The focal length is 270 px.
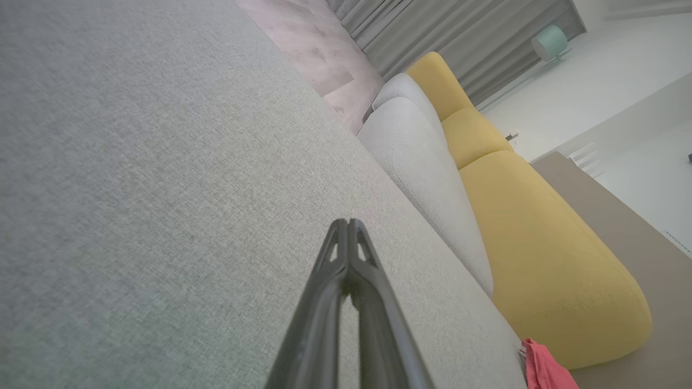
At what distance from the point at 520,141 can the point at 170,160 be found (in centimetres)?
239.7

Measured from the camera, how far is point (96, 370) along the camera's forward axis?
94 millimetres

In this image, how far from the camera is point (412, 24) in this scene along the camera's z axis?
3.025 meters

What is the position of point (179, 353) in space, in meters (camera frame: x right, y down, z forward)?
(-0.075, 0.067, 0.115)

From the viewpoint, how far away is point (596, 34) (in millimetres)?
2471

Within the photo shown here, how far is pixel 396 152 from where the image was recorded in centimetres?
71.0

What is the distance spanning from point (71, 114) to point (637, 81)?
2.571 meters

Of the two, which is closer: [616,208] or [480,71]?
[616,208]

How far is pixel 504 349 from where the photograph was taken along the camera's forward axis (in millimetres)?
417

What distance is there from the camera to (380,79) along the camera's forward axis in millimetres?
3178

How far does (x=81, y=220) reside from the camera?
0.110m

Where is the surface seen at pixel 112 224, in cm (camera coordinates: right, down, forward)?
(-10.8, 0.9, 11.8)

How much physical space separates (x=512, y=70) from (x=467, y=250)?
131.10 inches

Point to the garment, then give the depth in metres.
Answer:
(543,369), 0.426 metres

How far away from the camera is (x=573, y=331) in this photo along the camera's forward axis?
2.272 ft

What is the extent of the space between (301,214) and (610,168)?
2.179 m

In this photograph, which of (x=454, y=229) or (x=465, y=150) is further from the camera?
(x=465, y=150)
